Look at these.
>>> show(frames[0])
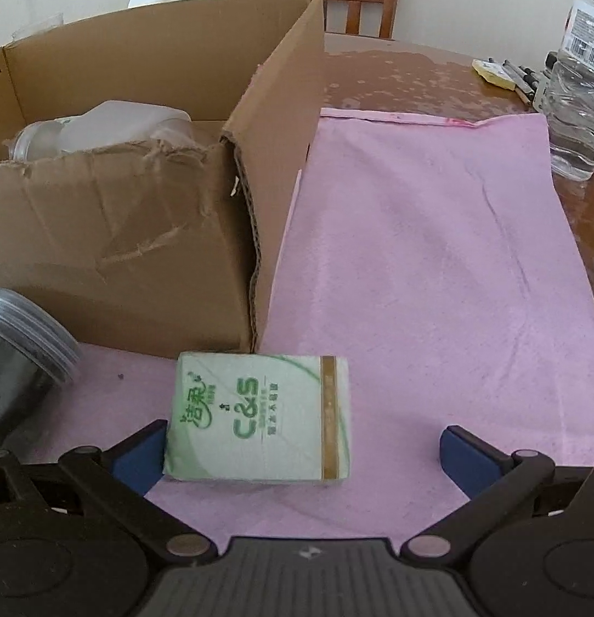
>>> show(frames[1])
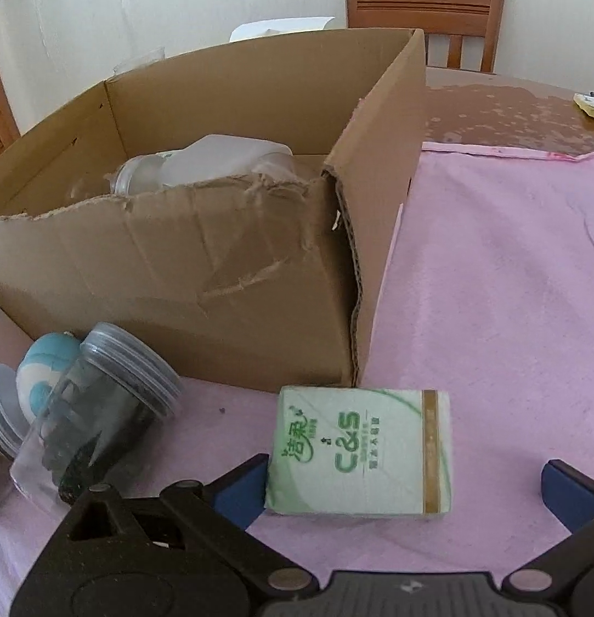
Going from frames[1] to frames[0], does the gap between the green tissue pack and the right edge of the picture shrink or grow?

Grow.

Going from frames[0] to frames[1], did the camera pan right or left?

Left.

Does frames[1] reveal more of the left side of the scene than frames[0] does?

Yes.

